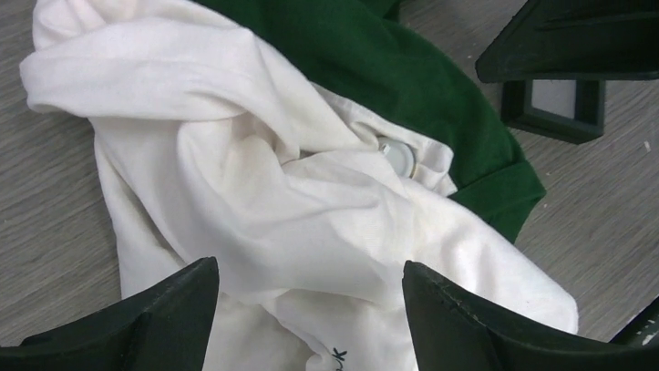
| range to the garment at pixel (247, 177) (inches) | 7.2 |
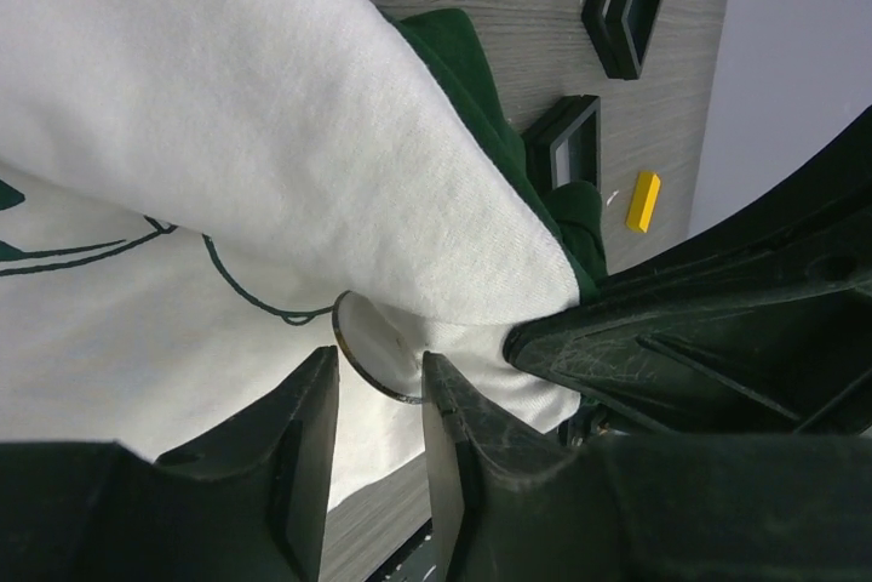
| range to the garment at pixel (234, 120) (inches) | 4.4 |
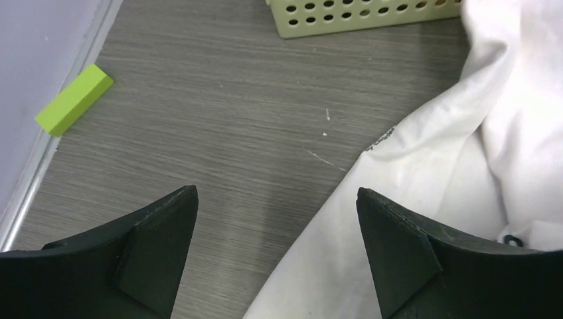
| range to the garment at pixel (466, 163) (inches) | 8.1 |
